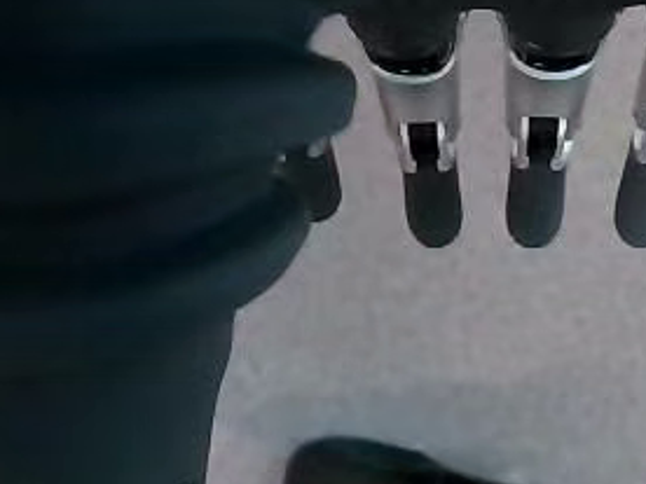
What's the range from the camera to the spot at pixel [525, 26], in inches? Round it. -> Somewhere near 5 inches.
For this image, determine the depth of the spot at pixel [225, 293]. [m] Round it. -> Somewhere near 0.08 metres.
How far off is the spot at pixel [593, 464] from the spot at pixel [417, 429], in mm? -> Roughly 141 millimetres in a straight line.
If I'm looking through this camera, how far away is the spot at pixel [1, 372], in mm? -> The camera is 73 millimetres from the spot at pixel [1, 372].
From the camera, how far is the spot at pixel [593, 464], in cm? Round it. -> Roughly 53 centimetres.
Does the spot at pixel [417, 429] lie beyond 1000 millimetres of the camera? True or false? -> false
